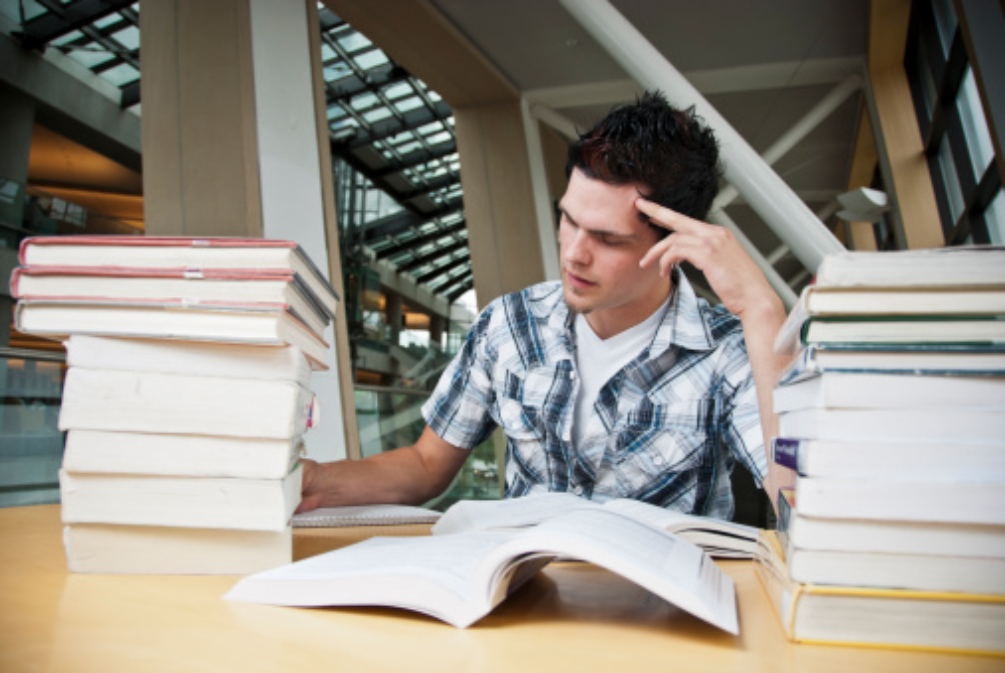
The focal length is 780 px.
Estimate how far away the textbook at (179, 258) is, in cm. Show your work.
Opposite edges: (20, 242), (337, 293)
True size ≈ 33.4 cm
Apparent size = √((337 − 20)² + (293 − 242)²) = 321 px
Distance = focal length × true size ÷ apparent size = 780 × 33.4 ÷ 321 = 81.2 cm
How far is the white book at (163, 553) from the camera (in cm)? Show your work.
Opposite edges: (64, 548), (292, 551)
True size ≈ 23.0 cm
Apparent size = √((292 − 64)² + (551 − 548)²) = 228 px
Distance = focal length × true size ÷ apparent size = 780 × 23.0 ÷ 228 = 78.7 cm
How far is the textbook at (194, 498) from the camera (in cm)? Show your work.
Opposite edges: (60, 503), (301, 498)
True size ≈ 24.2 cm
Apparent size = √((301 − 60)² + (503 − 498)²) = 241 px
Distance = focal length × true size ÷ apparent size = 780 × 24.2 ÷ 241 = 78.3 cm
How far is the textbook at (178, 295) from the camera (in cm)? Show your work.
Opposite edges: (12, 272), (331, 313)
True size ≈ 33.2 cm
Apparent size = √((331 − 12)² + (313 − 272)²) = 322 px
Distance = focal length × true size ÷ apparent size = 780 × 33.2 ÷ 322 = 80.4 cm
